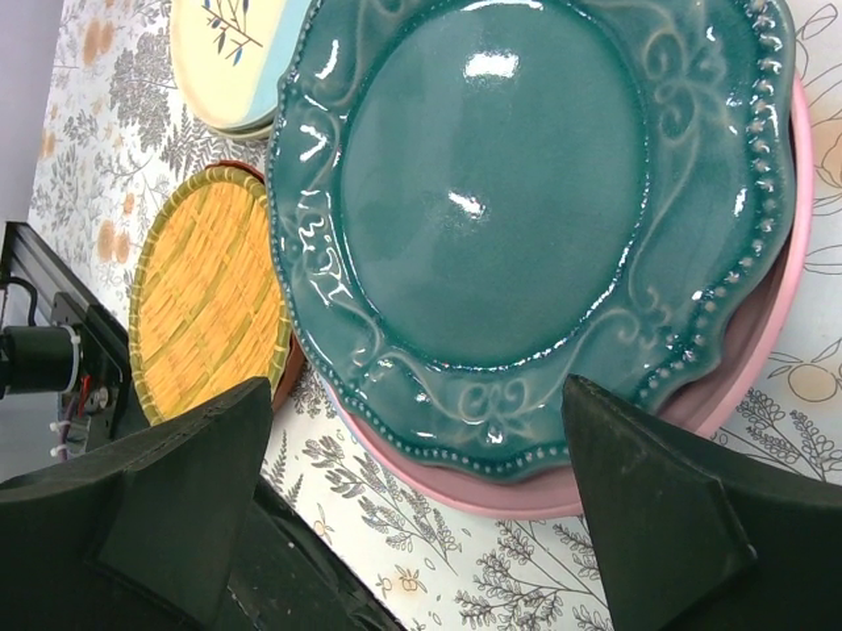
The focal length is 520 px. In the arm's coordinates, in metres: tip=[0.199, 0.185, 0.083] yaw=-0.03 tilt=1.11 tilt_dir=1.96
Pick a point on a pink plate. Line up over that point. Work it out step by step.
Pink plate: pixel (703, 404)
Going straight down, the gripper lands at: (496, 383)
Gap right in the image ≈ 0.067 m
Gap up in the image ≈ -0.004 m
Image right, in the arm's axes = (cos(yaw), sin(yaw)) = (cos(-0.03), sin(-0.03)) = (1.000, -0.030)
Image up, in the arm's axes = (-sin(yaw), cos(yaw)) = (0.030, 1.000)
Move = gap right * image right + gap up * image up = 0.067 * (1.000, -0.030) + (-0.004) * (0.030, 1.000) = (0.067, -0.006) m
New position = tip + move = (0.199, 0.185) + (0.067, -0.006) = (0.266, 0.179) m
Length of the move = sqrt(0.067^2 + (-0.006)^2) = 0.067 m
Lined up already (within 0.02 m)? 0.067 >= 0.02, so no
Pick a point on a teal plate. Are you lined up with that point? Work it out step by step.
Teal plate: pixel (528, 193)
Going straight down, the gripper lands at: (496, 383)
Gap right in the image ≈ 0.017 m
Gap up in the image ≈ 0.064 m
Image right, in the arm's axes = (cos(yaw), sin(yaw)) = (cos(-0.03), sin(-0.03)) = (1.000, -0.030)
Image up, in the arm's axes = (-sin(yaw), cos(yaw)) = (0.030, 1.000)
Move = gap right * image right + gap up * image up = 0.017 * (1.000, -0.030) + 0.064 * (0.030, 1.000) = (0.019, 0.063) m
New position = tip + move = (0.199, 0.185) + (0.019, 0.063) = (0.218, 0.248) m
Length of the move = sqrt(0.019^2 + 0.063^2) = 0.066 m
Lined up (within 0.02 m)? 0.066 >= 0.02, so no
